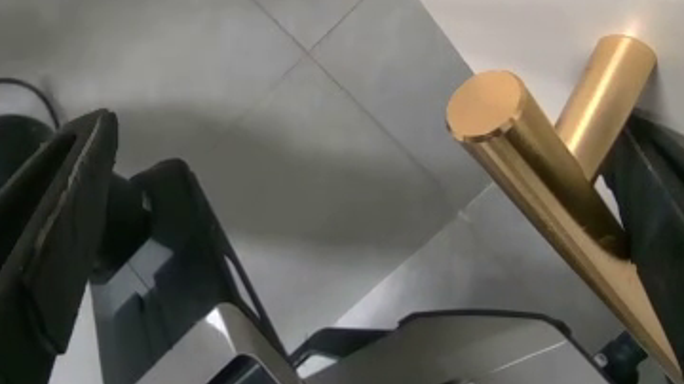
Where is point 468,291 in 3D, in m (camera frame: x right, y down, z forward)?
(0.173, 0.136, 0.879)

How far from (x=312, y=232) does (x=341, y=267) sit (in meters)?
0.090

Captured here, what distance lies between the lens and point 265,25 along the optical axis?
645mm

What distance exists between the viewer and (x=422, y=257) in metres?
0.948

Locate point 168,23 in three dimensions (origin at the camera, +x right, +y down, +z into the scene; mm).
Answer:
(-175, -170, 607)

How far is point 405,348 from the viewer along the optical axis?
623 mm

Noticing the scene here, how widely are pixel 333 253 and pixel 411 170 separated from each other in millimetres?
165

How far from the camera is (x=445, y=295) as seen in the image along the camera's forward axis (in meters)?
0.897

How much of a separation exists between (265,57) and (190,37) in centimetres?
8.3

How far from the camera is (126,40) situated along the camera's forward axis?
0.604 metres

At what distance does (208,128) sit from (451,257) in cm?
42.1

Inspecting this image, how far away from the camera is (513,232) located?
88.3 cm

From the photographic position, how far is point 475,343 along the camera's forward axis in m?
0.581

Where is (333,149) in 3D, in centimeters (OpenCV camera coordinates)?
(-1.1, -5.4, 76.8)

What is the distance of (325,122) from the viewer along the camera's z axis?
73.8cm

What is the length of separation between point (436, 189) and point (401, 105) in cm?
16.4

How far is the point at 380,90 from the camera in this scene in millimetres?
738

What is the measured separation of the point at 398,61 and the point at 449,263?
333 millimetres
